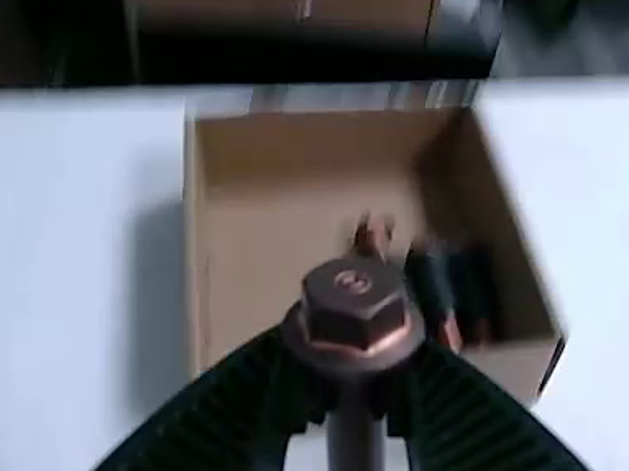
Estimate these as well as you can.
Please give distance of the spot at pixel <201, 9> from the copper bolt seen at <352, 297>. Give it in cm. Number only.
114
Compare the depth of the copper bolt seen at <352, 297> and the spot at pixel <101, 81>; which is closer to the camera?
copper bolt seen at <352, 297>
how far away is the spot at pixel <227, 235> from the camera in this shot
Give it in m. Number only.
0.40
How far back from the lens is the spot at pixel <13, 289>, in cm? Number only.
38
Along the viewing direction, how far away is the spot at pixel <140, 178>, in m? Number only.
0.43
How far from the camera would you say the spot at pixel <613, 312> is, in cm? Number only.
37
